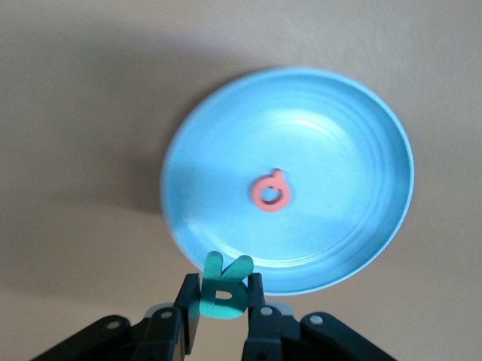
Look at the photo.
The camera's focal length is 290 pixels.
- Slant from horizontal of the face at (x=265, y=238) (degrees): 2
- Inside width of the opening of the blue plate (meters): 0.19
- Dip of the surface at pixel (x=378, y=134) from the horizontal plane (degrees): 32
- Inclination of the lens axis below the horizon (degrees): 67
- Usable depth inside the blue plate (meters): 0.02
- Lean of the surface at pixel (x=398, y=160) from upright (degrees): 37
